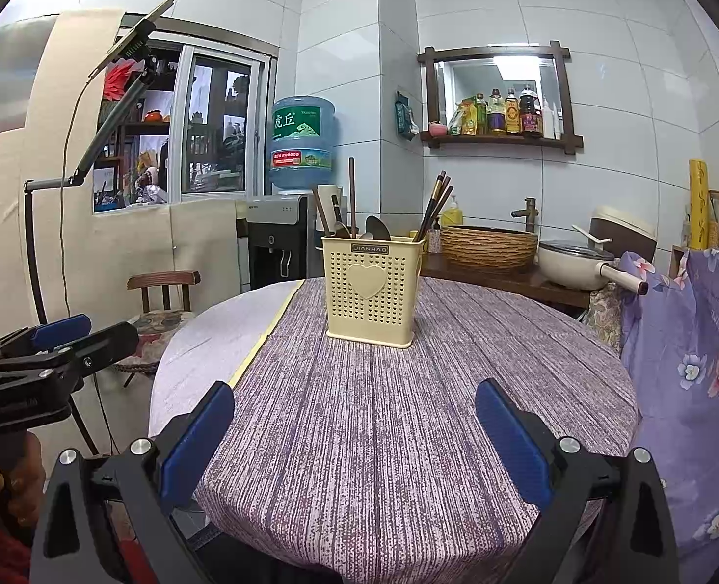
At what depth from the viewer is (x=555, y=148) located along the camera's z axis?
3.255ft

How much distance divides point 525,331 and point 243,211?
1.12 meters

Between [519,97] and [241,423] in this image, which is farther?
[519,97]

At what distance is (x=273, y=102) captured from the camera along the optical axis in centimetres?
115.8

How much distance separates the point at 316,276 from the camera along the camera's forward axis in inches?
44.24

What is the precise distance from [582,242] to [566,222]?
11.3 centimetres

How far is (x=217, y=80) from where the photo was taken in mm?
959

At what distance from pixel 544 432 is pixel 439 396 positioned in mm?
252

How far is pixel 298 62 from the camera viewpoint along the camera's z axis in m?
1.17

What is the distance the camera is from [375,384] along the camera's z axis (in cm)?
33.5

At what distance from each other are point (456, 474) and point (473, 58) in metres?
1.60

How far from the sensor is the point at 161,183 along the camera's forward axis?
96.8 centimetres

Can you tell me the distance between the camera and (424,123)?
1.30 meters

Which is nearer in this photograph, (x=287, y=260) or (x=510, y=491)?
(x=510, y=491)

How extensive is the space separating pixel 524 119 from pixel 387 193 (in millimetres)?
672

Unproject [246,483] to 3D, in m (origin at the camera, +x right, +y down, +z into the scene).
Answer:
(-0.086, 0.147, 0.187)

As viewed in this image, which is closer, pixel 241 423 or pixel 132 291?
pixel 241 423

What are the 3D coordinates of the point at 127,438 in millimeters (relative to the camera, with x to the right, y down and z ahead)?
(-756, 476, 682)

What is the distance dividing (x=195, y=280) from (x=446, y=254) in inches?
33.51

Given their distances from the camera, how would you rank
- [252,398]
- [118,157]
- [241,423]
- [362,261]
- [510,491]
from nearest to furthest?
[510,491] < [241,423] < [252,398] < [362,261] < [118,157]

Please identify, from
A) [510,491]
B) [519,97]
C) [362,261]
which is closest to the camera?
[510,491]

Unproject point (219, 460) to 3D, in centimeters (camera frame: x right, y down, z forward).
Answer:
(-11.7, 14.1, 20.5)

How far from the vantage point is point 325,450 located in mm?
232
